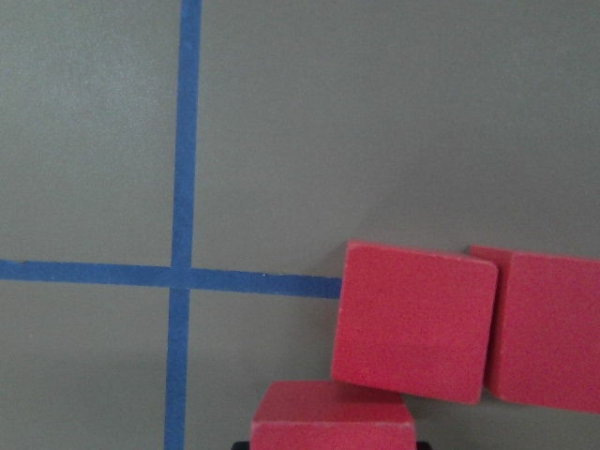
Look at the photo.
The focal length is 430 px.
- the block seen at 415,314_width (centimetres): 5
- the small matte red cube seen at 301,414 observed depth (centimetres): 14
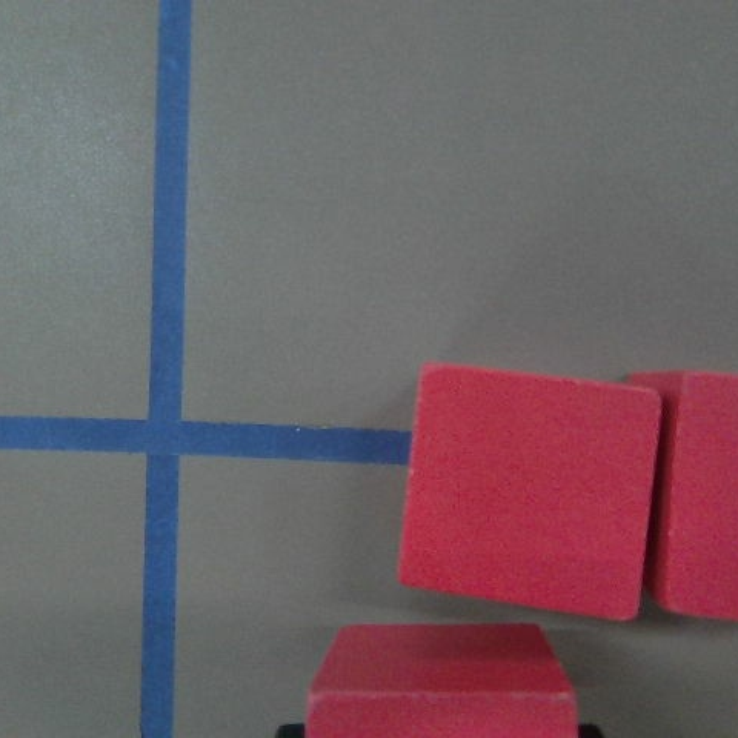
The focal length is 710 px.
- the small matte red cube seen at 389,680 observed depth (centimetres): 14
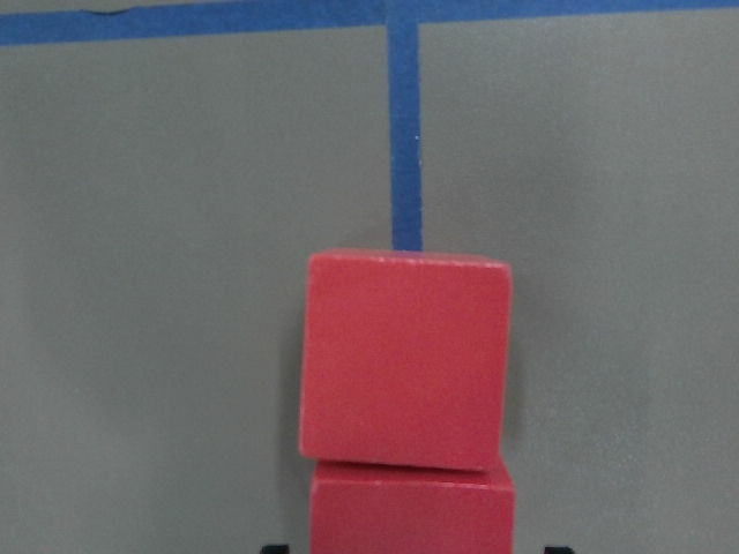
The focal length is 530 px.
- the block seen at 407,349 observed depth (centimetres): 13
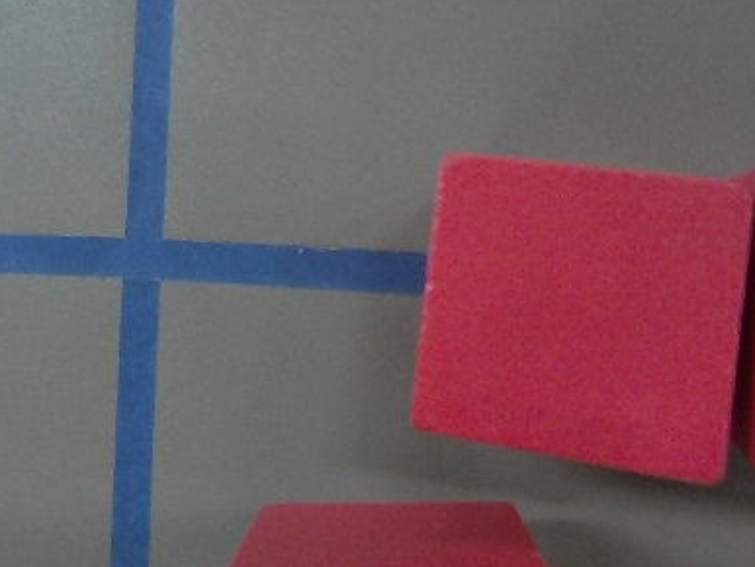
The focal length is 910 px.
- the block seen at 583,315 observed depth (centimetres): 15
